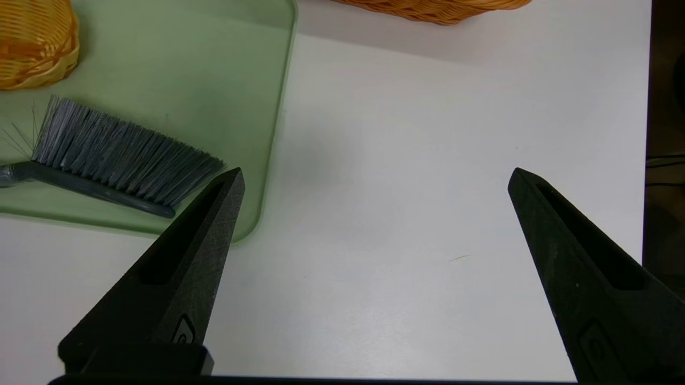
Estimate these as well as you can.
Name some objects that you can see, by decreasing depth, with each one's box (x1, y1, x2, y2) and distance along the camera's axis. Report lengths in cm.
- green tray: [0, 0, 296, 240], 34.3 cm
- wicker basket: [0, 0, 79, 90], 29.5 cm
- gray brush: [0, 96, 224, 218], 28.3 cm

